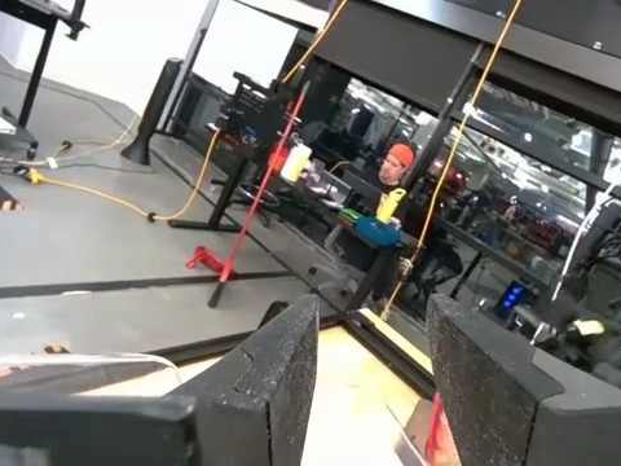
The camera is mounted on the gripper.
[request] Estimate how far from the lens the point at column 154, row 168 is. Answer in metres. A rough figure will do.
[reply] 3.7
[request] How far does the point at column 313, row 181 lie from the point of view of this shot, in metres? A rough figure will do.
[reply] 2.5
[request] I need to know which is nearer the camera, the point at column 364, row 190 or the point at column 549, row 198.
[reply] point at column 364, row 190
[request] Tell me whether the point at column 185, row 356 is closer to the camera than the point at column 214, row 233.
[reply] yes
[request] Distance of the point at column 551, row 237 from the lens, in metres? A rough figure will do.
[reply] 3.1
